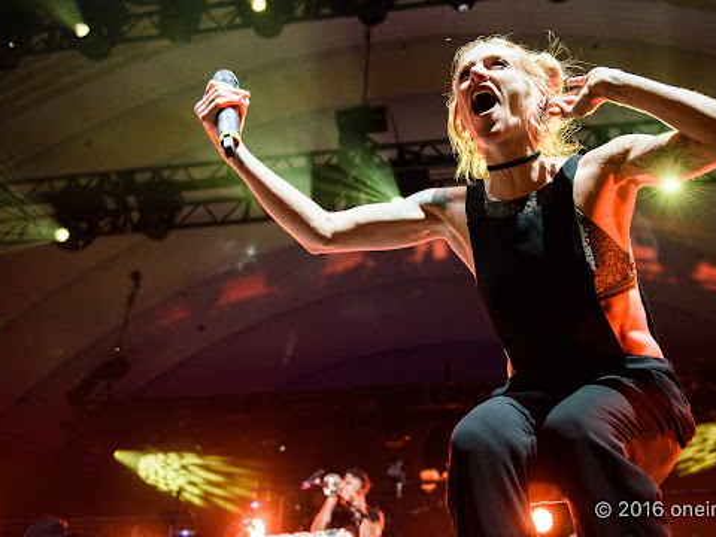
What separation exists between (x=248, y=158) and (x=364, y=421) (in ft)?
33.5

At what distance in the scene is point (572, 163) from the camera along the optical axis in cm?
157

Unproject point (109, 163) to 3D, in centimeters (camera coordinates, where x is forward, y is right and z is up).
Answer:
(1072, -390, 165)

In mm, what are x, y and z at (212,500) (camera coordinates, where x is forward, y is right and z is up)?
(13782, -2955, -4728)

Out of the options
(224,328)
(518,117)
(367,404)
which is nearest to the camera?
(518,117)

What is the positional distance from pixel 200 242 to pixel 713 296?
9139 millimetres

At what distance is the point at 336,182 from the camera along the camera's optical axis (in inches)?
339

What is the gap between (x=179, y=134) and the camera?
10.5 meters

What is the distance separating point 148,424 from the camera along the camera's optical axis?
484 inches

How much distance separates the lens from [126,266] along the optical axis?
39.4 feet

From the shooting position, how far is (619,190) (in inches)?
59.1

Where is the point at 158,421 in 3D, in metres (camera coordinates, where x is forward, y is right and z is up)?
(12.34, -3.61, -2.78)

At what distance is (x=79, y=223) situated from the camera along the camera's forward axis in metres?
9.54

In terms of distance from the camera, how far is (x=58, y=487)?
13.6 metres

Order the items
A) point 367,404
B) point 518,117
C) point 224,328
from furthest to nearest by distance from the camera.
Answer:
point 224,328 > point 367,404 > point 518,117

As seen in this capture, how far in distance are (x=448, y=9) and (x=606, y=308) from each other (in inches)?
323

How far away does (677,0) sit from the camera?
815cm

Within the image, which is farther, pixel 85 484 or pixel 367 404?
pixel 85 484

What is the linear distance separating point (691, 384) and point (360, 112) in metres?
6.63

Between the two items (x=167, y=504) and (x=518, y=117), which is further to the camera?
(x=167, y=504)

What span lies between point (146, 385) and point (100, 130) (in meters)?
5.80

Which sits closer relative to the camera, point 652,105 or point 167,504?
point 652,105

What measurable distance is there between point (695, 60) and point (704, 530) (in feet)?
23.0
